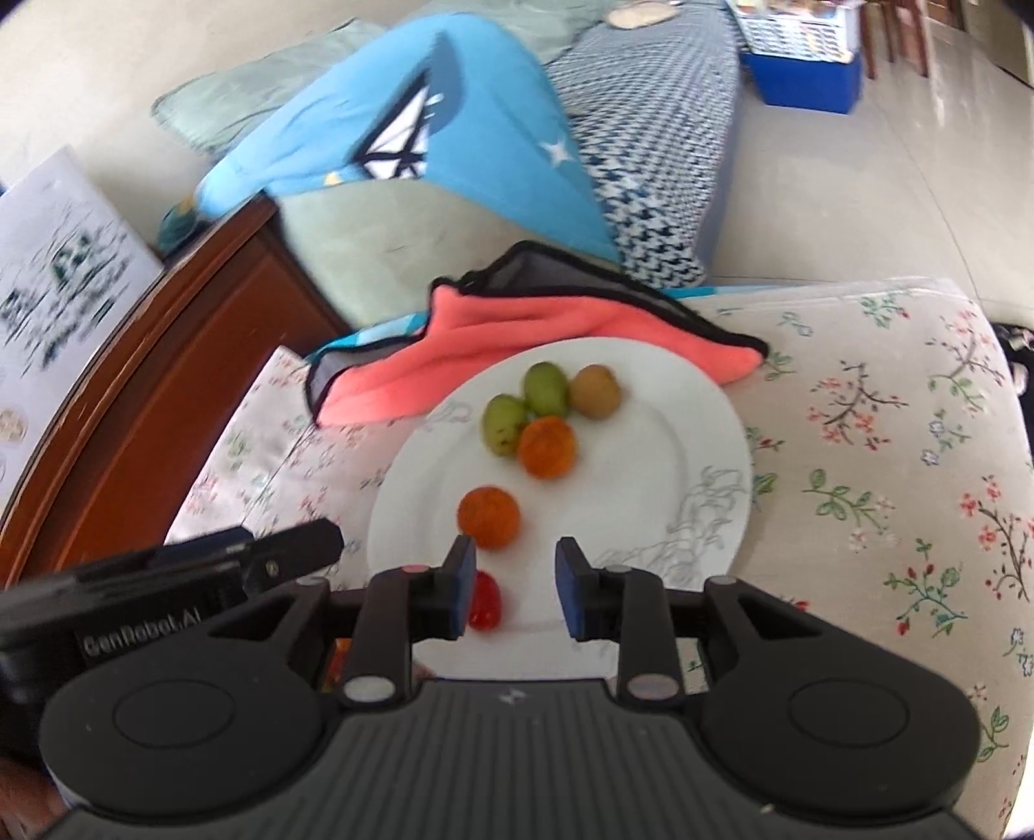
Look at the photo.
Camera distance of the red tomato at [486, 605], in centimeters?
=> 19.9 cm
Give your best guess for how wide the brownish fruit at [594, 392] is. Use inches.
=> 1.1 in
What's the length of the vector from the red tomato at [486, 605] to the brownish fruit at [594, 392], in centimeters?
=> 11.9 cm
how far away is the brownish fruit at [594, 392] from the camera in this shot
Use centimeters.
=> 24.6 cm
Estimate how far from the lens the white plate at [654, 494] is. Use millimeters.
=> 215 mm
